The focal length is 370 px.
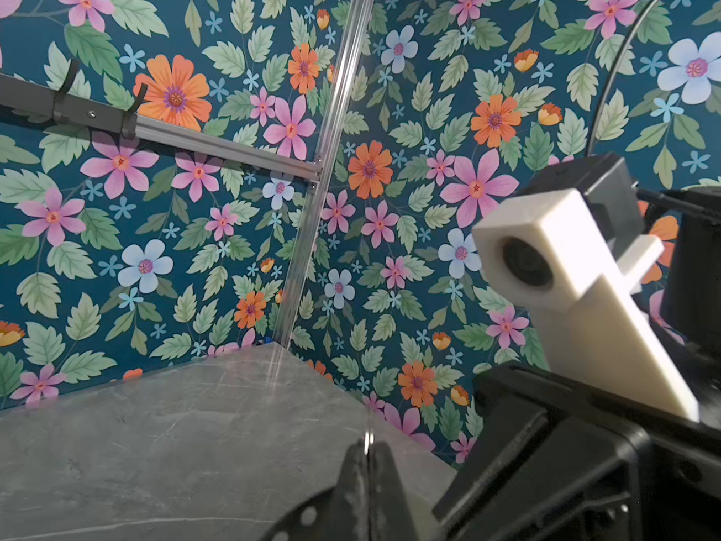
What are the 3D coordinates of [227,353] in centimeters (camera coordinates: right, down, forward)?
(-28.1, 16.3, 80.1)

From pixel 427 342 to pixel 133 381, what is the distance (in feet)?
1.743

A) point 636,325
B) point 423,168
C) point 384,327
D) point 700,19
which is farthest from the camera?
point 384,327

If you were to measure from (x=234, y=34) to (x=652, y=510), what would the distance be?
0.739 m

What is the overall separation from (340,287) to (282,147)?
32.0cm

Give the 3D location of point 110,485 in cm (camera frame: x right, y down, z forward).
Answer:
(-30.1, 24.1, 46.7)

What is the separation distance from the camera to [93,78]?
1.630 ft

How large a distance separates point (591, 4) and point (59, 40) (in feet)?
2.482

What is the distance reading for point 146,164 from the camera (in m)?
0.588

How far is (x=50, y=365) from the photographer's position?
576mm

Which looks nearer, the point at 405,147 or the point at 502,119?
the point at 502,119

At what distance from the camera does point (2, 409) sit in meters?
0.543

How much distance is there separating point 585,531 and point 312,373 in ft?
2.420

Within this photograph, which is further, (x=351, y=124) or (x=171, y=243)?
(x=351, y=124)

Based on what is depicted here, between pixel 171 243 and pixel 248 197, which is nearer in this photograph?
pixel 171 243

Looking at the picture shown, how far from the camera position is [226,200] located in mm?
723

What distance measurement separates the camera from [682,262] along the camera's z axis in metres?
0.161

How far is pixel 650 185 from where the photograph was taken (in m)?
0.535

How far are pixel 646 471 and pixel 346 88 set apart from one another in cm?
85.4

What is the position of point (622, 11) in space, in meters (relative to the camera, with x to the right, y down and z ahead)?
(0.402, -0.372, 0.539)

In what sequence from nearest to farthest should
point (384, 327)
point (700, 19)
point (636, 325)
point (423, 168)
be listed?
1. point (636, 325)
2. point (700, 19)
3. point (423, 168)
4. point (384, 327)

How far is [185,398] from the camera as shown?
64.3 cm

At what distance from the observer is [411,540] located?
6.6cm
